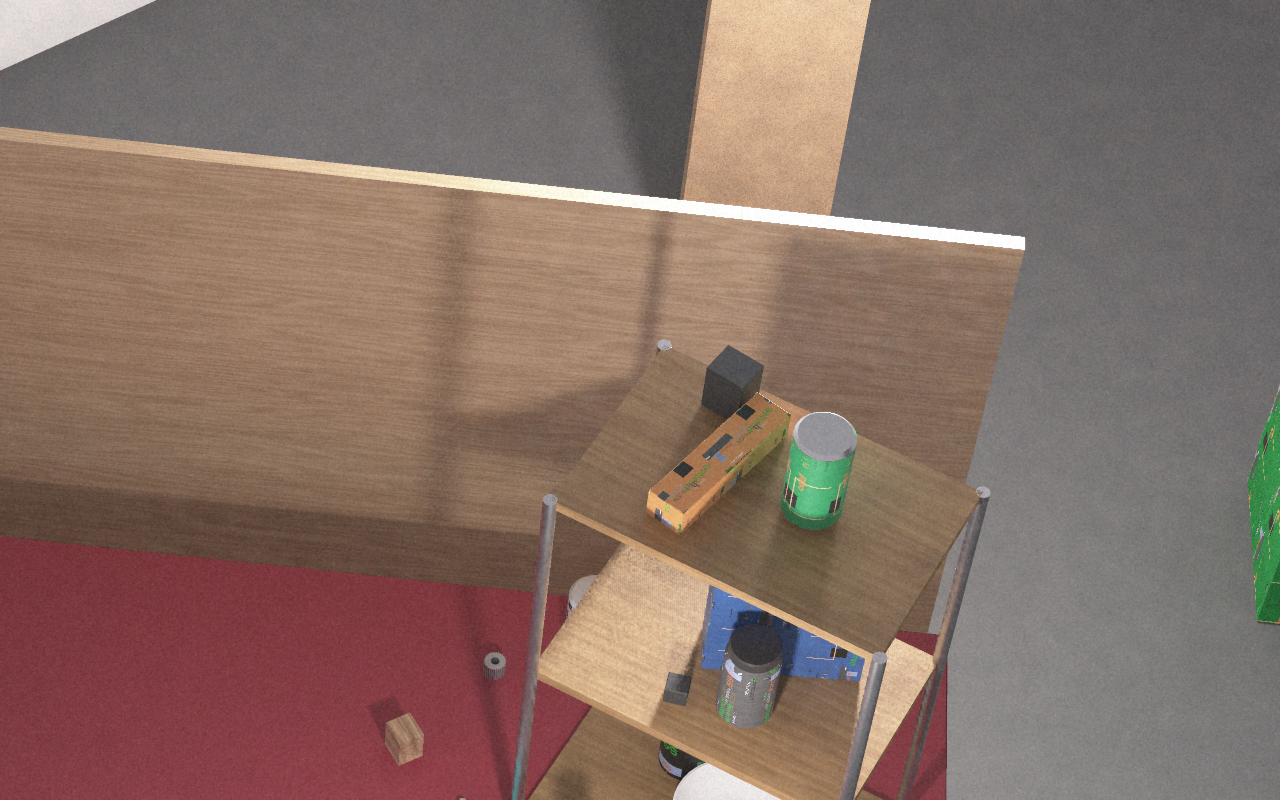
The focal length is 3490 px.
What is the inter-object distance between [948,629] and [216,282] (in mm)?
1004

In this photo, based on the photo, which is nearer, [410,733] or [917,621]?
[410,733]

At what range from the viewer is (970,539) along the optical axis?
3.764m

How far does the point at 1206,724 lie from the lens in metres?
5.333

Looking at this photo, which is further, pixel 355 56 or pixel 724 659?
pixel 355 56

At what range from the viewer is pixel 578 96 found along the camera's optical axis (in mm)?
6093

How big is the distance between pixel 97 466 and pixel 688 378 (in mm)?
1055

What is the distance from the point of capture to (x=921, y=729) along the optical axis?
403.3 cm

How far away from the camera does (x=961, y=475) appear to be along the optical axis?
173.87 inches

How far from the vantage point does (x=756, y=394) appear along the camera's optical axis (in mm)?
3726

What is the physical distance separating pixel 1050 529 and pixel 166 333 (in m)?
1.781

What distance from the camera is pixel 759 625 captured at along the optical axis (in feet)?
12.471

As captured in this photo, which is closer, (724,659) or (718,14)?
(724,659)

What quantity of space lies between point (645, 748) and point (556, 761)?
0.360ft

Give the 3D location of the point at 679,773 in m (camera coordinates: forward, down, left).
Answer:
(4.153, 0.444, -0.047)

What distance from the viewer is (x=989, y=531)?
5.542 metres

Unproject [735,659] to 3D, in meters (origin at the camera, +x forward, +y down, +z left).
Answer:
(3.773, 0.280, -0.103)
